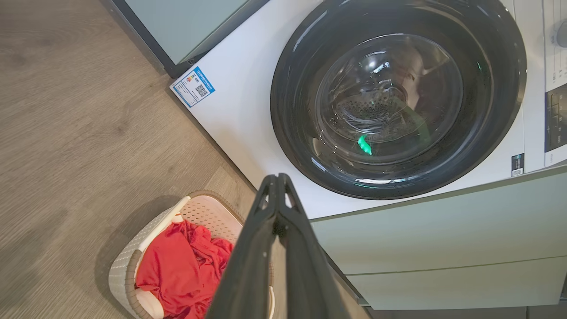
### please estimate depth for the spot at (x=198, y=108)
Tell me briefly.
The camera is separated from the spot at (x=198, y=108) by 59.6 centimeters.

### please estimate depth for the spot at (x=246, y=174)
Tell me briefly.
The camera is separated from the spot at (x=246, y=174) by 71.3 centimeters.

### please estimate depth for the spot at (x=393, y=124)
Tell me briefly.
The camera is separated from the spot at (x=393, y=124) by 49.6 centimeters.

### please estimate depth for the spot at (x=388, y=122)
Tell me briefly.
The camera is separated from the spot at (x=388, y=122) by 49.6 centimeters.

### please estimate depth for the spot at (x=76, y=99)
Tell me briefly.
The camera is separated from the spot at (x=76, y=99) by 41.9 centimeters.

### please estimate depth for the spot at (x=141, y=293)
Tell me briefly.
The camera is separated from the spot at (x=141, y=293) by 36.7 centimeters.

